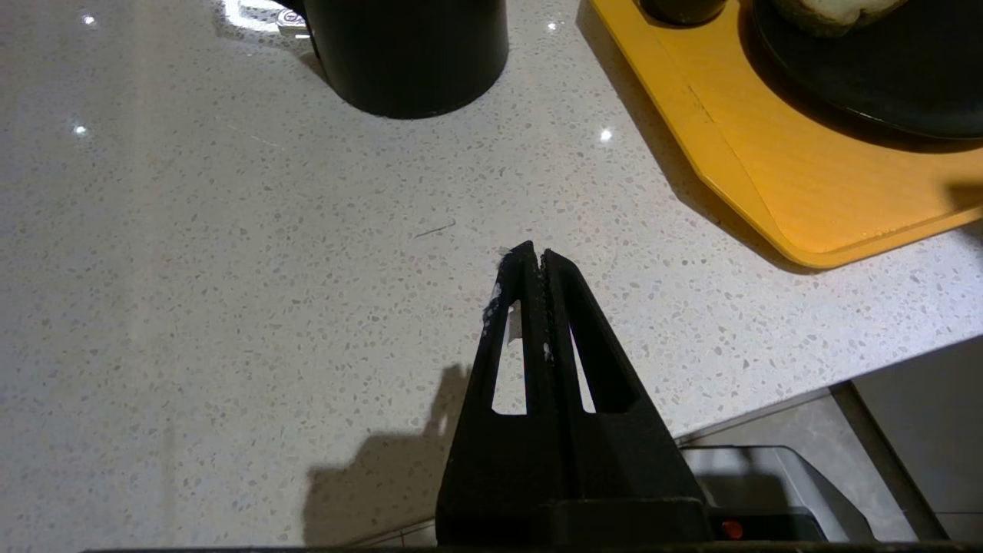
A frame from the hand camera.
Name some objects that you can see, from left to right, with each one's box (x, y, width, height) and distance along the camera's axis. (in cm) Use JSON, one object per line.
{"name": "black cup", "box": [278, 0, 230, 118], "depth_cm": 29.6}
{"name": "yellow tray", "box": [591, 0, 392, 268], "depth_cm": 30.5}
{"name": "black plate", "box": [753, 0, 230, 139], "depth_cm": 33.8}

